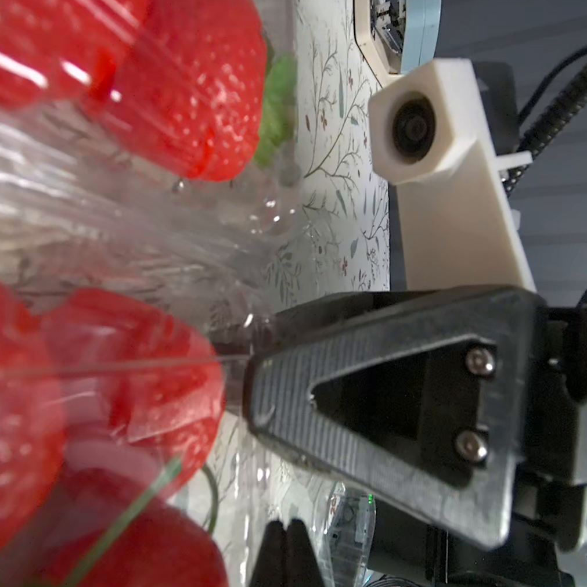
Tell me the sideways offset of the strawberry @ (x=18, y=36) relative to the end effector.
1.3 inches left.

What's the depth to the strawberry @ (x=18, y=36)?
2.0 inches.

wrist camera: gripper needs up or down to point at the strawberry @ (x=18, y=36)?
Up.

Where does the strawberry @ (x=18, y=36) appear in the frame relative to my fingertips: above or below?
Above.

